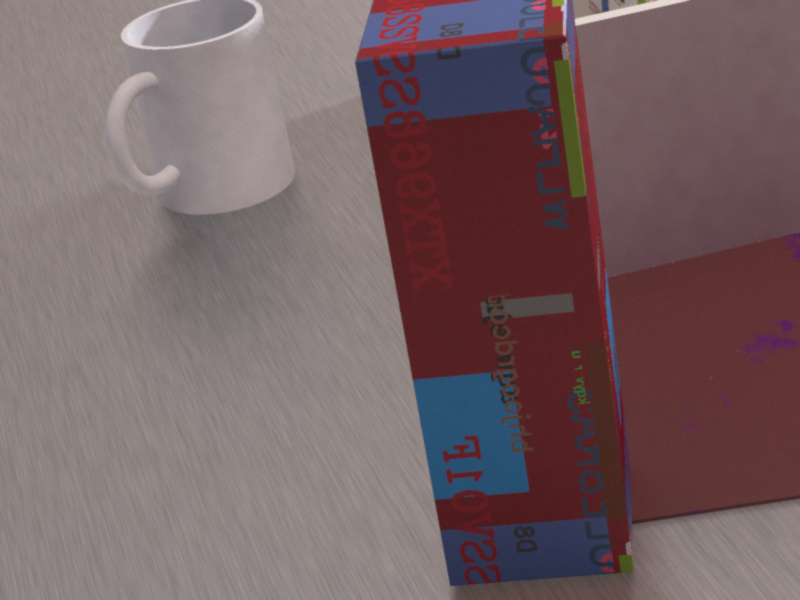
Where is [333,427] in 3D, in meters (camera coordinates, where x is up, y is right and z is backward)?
(-0.052, -0.027, -0.791)

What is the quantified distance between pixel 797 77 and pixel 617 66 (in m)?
0.082

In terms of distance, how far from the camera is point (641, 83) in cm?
82.6

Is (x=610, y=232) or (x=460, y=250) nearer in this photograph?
(x=460, y=250)

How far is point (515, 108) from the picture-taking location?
23.24 inches

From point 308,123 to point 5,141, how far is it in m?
0.188

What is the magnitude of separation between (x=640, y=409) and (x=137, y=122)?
46.9 cm

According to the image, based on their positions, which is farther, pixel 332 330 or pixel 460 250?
pixel 332 330

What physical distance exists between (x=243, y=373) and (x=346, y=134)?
0.842ft

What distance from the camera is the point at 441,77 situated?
0.588m

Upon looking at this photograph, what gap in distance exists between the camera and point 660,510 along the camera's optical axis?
27.53 inches

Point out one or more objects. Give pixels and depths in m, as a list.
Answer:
- box (501, 282): 0.619 m

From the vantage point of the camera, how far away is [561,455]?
64.8 centimetres

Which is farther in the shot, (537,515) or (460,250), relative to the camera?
(537,515)

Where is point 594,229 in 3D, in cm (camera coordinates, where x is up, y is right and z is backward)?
(2.3, 6.4, -63.6)

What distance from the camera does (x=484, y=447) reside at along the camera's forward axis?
0.650m

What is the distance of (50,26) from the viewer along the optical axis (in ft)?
4.327

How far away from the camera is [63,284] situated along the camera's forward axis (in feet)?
3.125
